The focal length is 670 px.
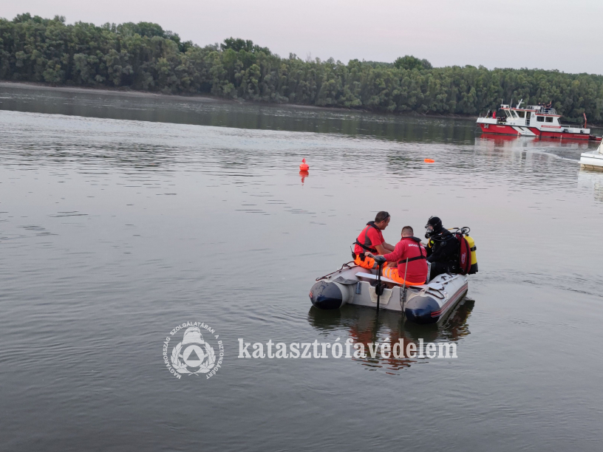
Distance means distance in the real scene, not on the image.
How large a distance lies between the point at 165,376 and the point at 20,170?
19321 millimetres

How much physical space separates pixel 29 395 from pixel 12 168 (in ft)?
65.5

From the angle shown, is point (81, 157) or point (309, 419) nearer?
point (309, 419)

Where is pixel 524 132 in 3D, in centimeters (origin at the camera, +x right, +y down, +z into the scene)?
(2675, -1122, 7952)

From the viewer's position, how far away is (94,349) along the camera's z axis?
33.2ft

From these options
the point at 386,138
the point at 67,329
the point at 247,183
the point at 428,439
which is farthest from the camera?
the point at 386,138

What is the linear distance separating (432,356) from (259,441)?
4.04 meters

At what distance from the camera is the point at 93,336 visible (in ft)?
34.8

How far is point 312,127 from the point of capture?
71052mm

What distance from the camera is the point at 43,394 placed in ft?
28.7

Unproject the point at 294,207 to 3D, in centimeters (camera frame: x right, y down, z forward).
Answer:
(-24, -65, 2286)

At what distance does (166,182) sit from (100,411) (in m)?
18.4

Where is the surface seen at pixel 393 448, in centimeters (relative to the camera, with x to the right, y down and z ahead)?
(112, 271, 809)

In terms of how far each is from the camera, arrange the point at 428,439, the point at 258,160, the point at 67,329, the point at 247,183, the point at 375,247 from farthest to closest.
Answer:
1. the point at 258,160
2. the point at 247,183
3. the point at 375,247
4. the point at 67,329
5. the point at 428,439

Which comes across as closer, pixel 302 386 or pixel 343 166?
pixel 302 386

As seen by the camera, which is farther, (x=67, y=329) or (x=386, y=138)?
(x=386, y=138)

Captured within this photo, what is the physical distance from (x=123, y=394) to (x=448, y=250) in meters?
7.63

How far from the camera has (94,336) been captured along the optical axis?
10.6 meters

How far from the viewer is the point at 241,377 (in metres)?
9.64

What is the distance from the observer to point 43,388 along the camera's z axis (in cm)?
887

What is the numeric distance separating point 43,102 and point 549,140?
5788cm

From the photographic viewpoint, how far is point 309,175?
103 ft

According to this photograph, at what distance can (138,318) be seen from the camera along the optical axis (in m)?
11.5
